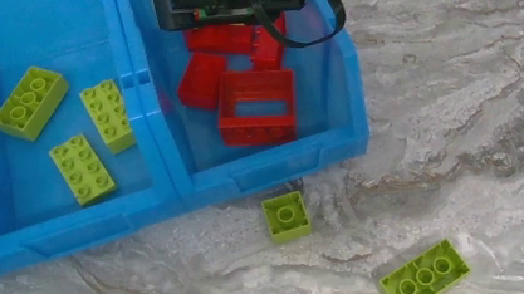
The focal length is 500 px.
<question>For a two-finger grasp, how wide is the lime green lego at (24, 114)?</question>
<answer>about 4.1 cm</answer>
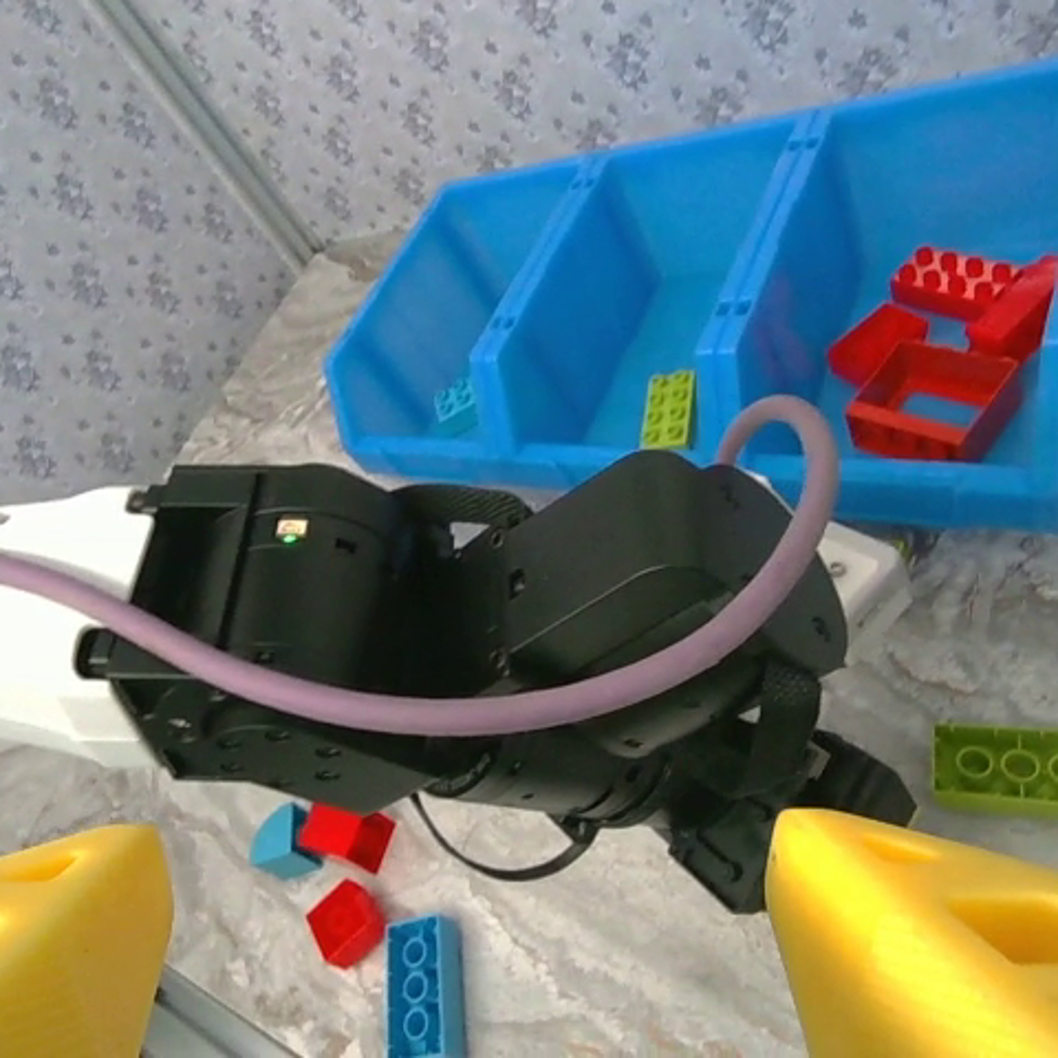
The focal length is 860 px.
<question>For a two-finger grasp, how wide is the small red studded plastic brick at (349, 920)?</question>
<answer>about 3.7 cm</answer>
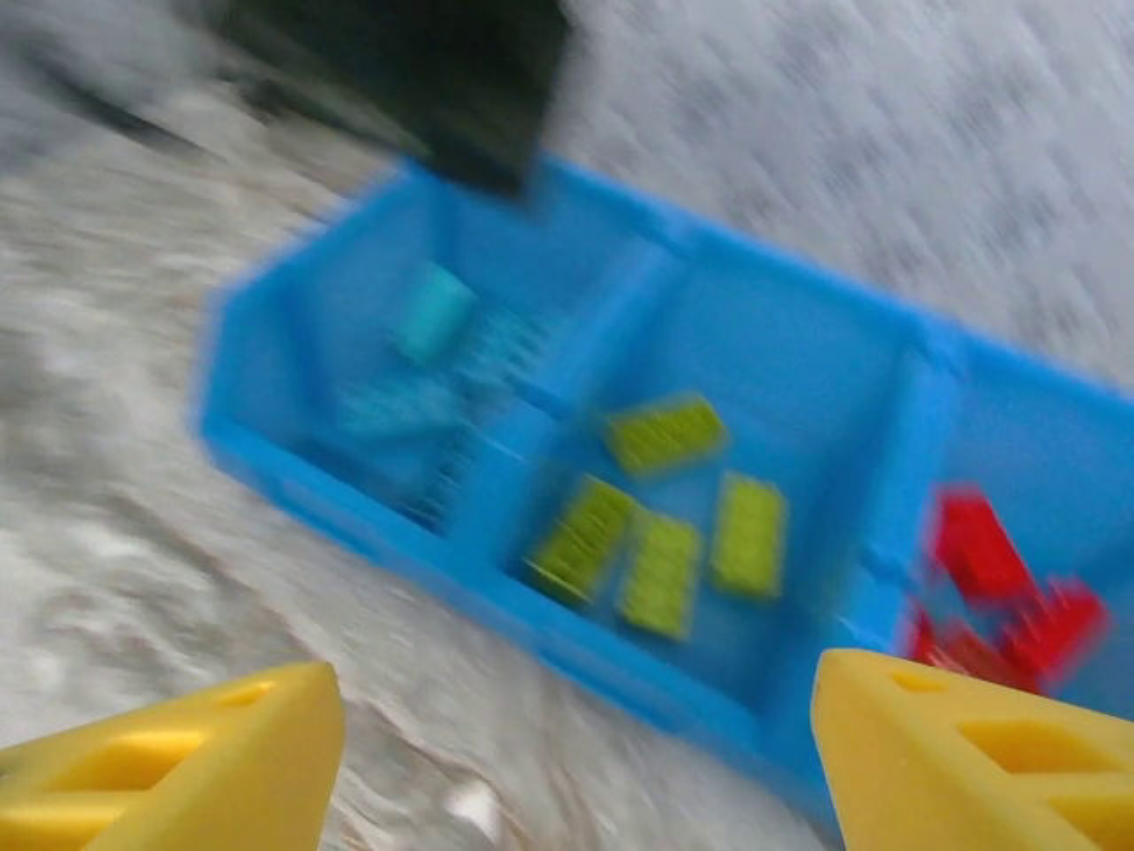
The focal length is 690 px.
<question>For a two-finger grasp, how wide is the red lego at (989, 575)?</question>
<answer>about 3.8 cm</answer>
